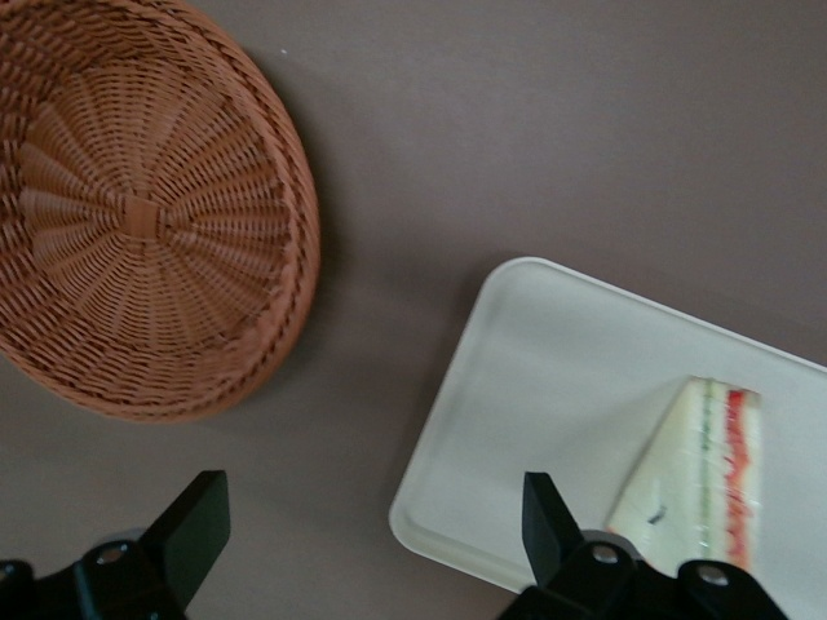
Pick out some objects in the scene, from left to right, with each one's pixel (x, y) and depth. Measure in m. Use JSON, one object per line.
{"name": "brown wicker basket", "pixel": [159, 237], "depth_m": 0.373}
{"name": "white tray", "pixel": [561, 372], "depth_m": 0.371}

